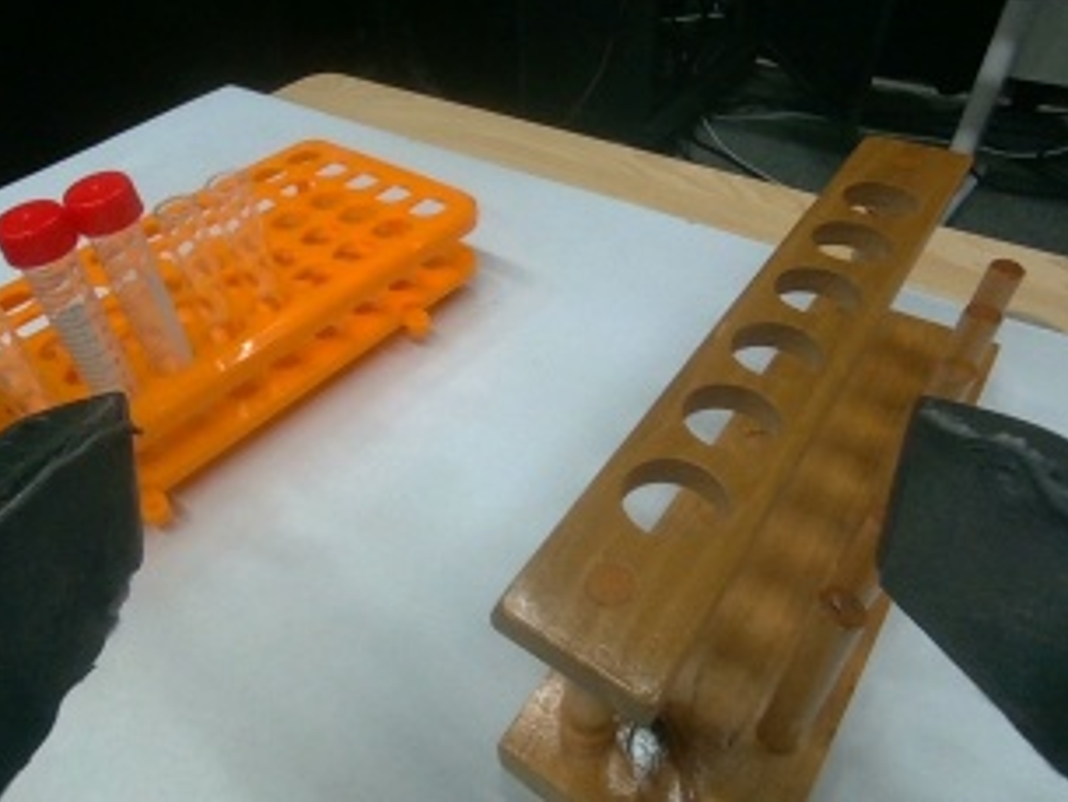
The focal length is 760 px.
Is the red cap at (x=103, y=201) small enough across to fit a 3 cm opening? Yes.
